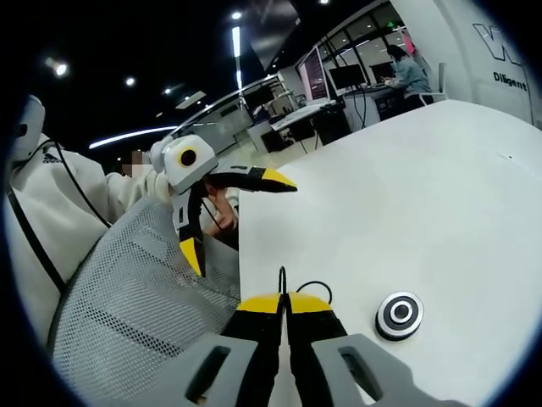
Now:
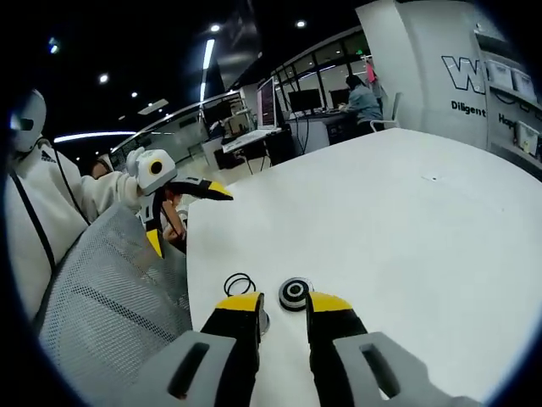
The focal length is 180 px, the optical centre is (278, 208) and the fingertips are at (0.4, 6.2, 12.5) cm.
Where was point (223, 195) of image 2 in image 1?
[283, 185]
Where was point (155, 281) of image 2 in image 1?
[190, 294]
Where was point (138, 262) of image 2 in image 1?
[170, 271]
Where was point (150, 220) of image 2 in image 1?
[184, 226]
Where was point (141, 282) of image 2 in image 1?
[173, 298]
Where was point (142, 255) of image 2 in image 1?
[176, 261]
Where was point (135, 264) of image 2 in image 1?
[164, 274]
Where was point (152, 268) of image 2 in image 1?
[188, 279]
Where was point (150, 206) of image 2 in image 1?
[184, 207]
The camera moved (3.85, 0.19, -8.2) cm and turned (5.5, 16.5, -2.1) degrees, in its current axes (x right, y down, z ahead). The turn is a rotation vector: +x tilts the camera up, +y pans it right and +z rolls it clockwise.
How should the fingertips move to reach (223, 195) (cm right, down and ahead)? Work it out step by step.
Same point in image 1: (283, 185)
Lens distortion: small
Corrected for the turn = (283, 185) rotated by (-5.5, -16.5, 2.1) degrees = (231, 201)
Shift in x = 231 - 223 = 8 px, too small to triangulate
Depth by eye ~ 30.0 cm
Right of the camera ~ -9.6 cm
Down from the camera ~ -2.2 cm
Offset = (right, down, depth) - fingertips = (-9.6, -2.2, 30.0) - (0.4, 6.2, 12.5) = (-10.0, -8.4, 17.5) cm
Would closing now pinch that exact spot? no
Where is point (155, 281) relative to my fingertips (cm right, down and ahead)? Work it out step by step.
Same point in image 1: (190, 294)
Lens distortion: too large to triangulate
Depth by eye ~ 22.6 cm
Right of the camera ~ -20.2 cm
Down from the camera ~ 12.0 cm
Offset = (right, down, depth) - fingertips = (-20.2, 12.0, 22.6) - (0.4, 6.2, 12.5) = (-20.6, 5.8, 10.1) cm
Would closing now pinch that exact spot? no
